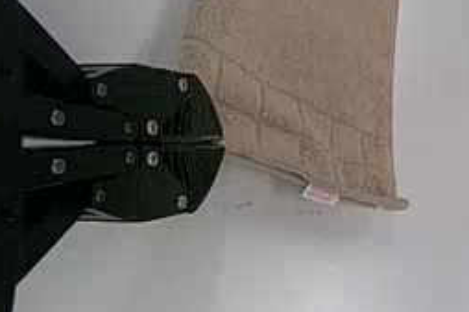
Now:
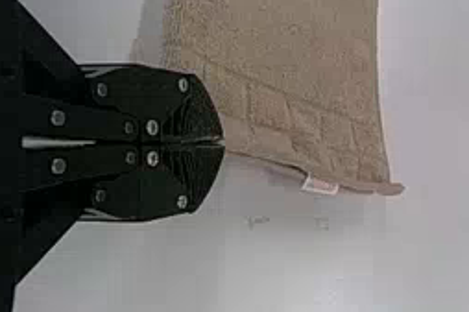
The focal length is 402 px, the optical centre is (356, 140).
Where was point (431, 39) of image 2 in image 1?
[427, 27]
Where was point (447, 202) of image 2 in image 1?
[443, 194]
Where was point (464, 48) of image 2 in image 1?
[462, 37]
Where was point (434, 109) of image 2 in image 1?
[430, 99]
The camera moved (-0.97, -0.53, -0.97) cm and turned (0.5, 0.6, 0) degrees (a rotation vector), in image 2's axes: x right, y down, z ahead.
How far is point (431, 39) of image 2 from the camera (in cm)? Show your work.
Same point in image 1: (427, 27)
Lens distortion: small
With the camera's turn undone = (427, 27) rotated by (-0.5, -0.6, 0) degrees = (423, 31)
Parallax in x = 423 − 431 = -8 px, too small to triangulate
Estimated depth ≈ 41.7 cm
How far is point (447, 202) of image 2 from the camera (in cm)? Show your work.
Same point in image 1: (443, 194)
Lens distortion: small
With the camera's turn undone = (443, 194) rotated by (-0.5, -0.6, 0) degrees = (439, 197)
Parallax in x = 439 − 447 = -8 px, too small to triangulate
Estimated depth ≈ 37.3 cm
